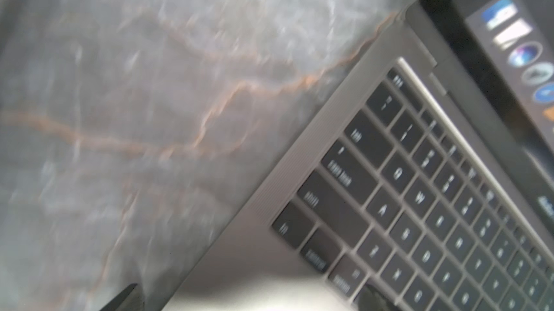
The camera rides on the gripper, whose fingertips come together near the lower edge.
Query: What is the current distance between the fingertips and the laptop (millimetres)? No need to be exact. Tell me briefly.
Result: approx 96 mm
